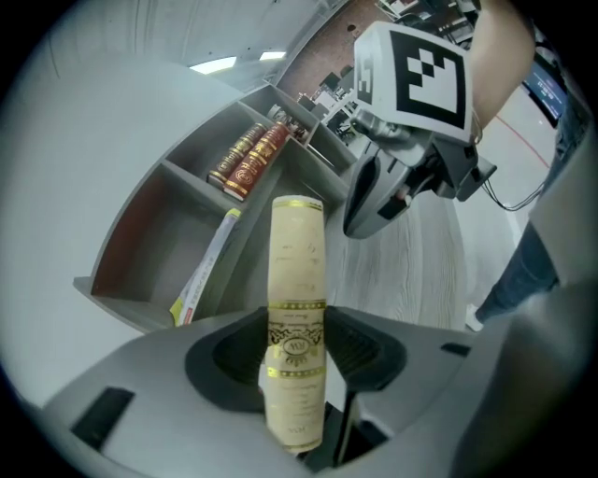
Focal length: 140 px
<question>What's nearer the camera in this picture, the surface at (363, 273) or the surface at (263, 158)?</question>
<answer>the surface at (263, 158)</answer>
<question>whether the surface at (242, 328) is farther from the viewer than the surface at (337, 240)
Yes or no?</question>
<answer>no</answer>
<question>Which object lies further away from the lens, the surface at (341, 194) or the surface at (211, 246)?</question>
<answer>the surface at (341, 194)</answer>
